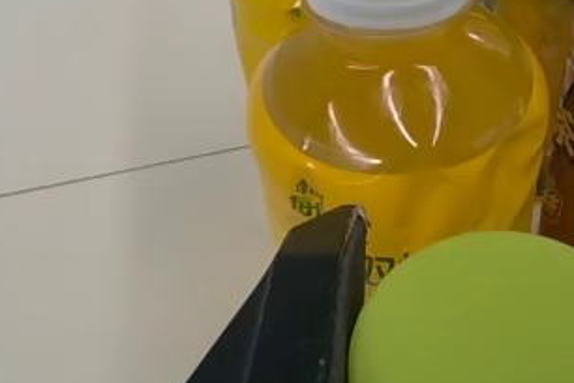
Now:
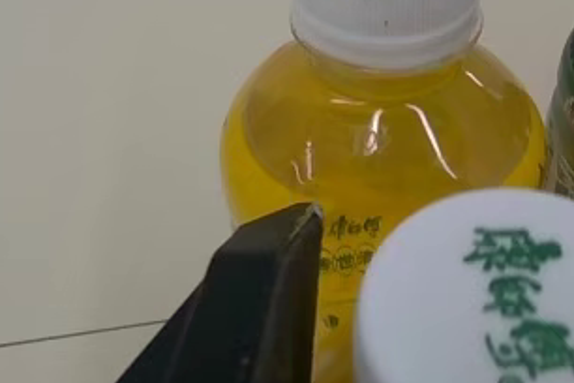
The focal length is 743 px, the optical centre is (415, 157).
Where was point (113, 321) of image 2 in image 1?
[150, 163]
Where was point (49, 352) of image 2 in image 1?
[102, 187]
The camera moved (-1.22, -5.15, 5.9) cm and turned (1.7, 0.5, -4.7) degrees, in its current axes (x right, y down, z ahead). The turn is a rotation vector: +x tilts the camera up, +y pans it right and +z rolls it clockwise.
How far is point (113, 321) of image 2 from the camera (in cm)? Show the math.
Match in image 1: (150, 163)
Lens distortion: small
Corrected for the turn = (150, 163) rotated by (-1.7, -0.5, 4.7) degrees = (142, 163)
Disparity in y = 163 - 321 = -158 px
Pixels from centre = 163 - 157 = 6 px
Depth = (focal length × move down - pixels from centre × move ahead) / disparity = (743 × (-5.15) - 6 × 5.9) / (-158) = (-3826.45 - 35.4) / (-158) = -3861.85 / (-158) = 24.4 cm
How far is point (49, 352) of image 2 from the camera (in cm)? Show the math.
Match in image 1: (102, 187)
Lens distortion: small
Corrected for the turn = (102, 187) rotated by (-1.7, -0.5, 4.7) degrees = (92, 183)
Disparity in y = 183 - 352 = -169 px
Pixels from centre = 183 - 157 = 26 px
Depth = (focal length × move down - pixels from centre × move ahead) / disparity = (743 × (-5.15) - 26 × 5.9) / (-169) = (-3826.45 - 153.4) / (-169) = -3979.85 / (-169) = 23.5 cm
